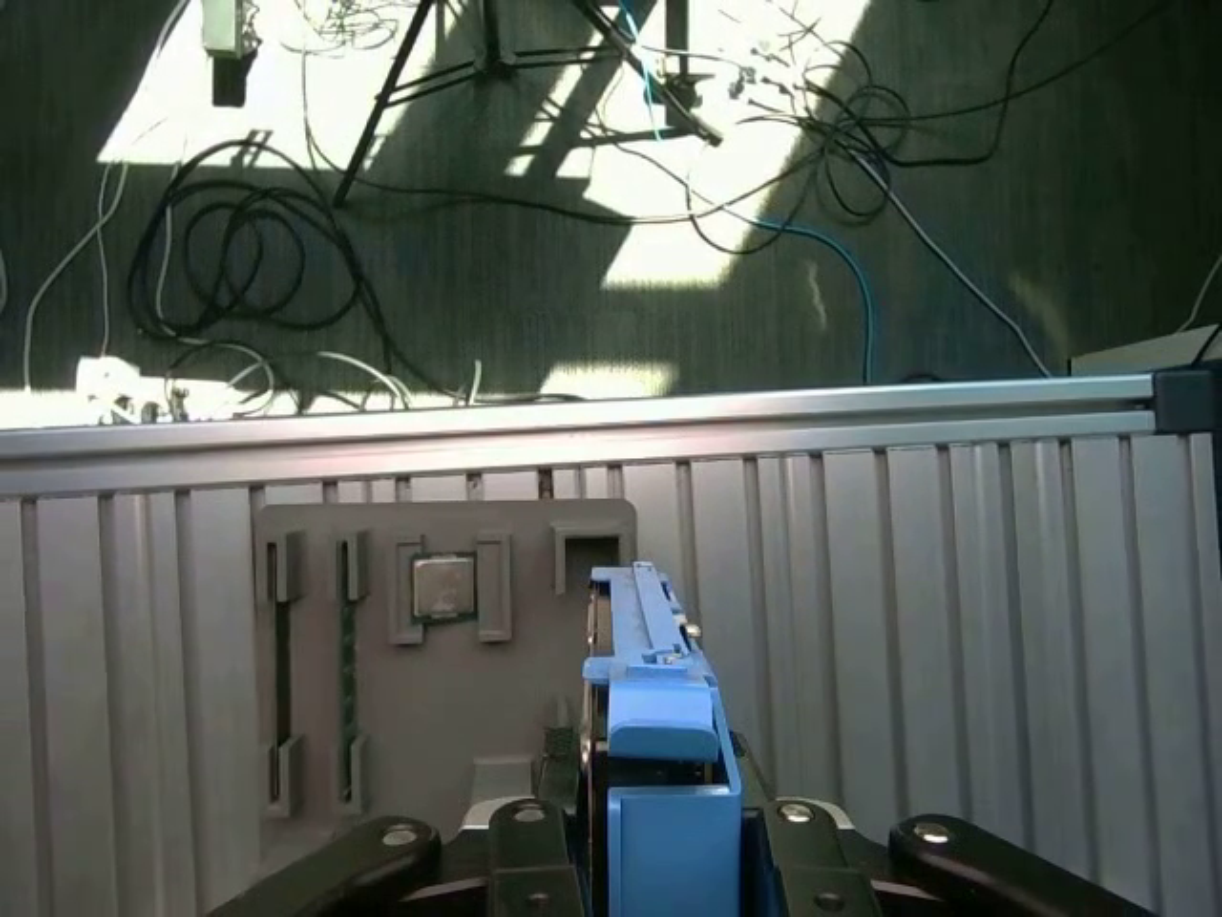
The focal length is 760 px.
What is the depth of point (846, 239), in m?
1.35
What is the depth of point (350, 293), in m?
1.25
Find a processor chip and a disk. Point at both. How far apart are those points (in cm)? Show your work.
Processor chip: at (440, 585), depth ≈ 40.7 cm
Disk: at (659, 744), depth ≈ 11.6 cm
Gap across the image ≈ 10.2 cm
Depth gap = 40.7 - 11.6 = 29.1 cm
Distance = √(gap across the image² + depth gap²) = √(10.2² + 29.1²) = 30.8 cm
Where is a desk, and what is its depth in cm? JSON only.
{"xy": [955, 631], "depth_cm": 45.3}
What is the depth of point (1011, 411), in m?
0.46
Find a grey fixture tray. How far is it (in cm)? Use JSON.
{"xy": [323, 631], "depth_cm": 40.6}
